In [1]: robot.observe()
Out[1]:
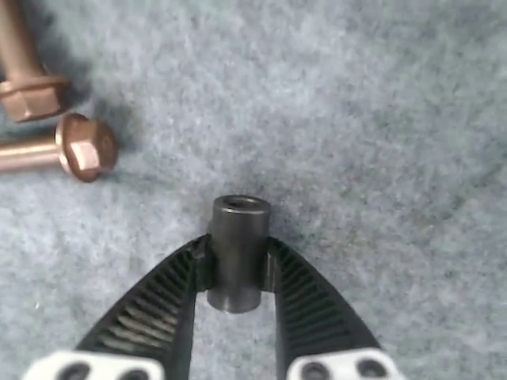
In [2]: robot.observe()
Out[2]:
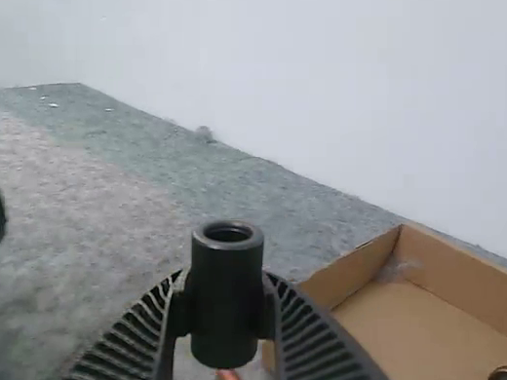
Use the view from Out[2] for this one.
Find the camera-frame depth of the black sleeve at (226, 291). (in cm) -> Roughly 10.8 cm.
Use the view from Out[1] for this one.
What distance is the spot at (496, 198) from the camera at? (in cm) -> It's about 11.8 cm away.
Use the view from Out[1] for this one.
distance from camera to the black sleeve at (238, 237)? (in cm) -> The black sleeve at (238, 237) sits about 11.1 cm away.
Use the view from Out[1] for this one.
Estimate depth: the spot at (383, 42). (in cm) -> 10.6 cm, roughly.
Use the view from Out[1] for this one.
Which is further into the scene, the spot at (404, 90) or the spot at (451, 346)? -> Looks like the spot at (451, 346).
